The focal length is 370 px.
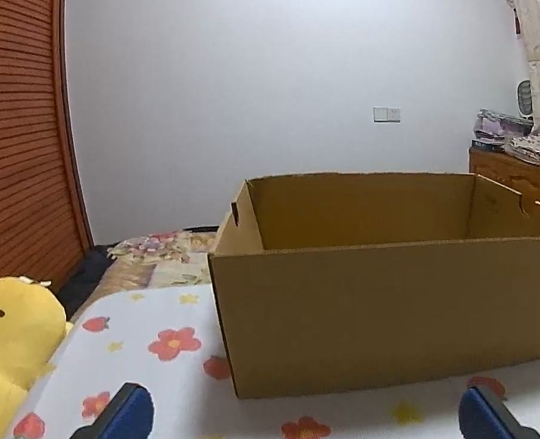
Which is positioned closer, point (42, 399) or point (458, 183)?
point (42, 399)

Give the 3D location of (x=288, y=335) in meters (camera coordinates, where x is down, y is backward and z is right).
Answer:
(0.076, -0.234, 0.012)

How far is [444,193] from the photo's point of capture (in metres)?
0.432

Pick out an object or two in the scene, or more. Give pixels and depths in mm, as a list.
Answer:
- plain brown cardboard box (394,316): 228 mm

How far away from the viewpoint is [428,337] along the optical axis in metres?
0.234

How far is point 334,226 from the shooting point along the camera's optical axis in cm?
44.8

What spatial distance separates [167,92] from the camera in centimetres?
197.7

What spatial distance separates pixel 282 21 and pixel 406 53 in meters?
0.749

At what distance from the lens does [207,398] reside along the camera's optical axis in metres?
0.259

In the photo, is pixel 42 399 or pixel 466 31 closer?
pixel 42 399

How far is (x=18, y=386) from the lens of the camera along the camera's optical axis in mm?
452

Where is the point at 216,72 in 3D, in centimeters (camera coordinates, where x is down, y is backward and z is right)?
(-84.0, -195.6, -31.2)

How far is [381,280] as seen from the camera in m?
0.218

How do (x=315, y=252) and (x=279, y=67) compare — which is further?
(x=279, y=67)

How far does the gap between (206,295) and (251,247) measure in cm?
10.0

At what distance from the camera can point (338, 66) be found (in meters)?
1.970

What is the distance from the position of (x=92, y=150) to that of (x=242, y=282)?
217.1cm

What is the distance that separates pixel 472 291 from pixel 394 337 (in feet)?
0.210
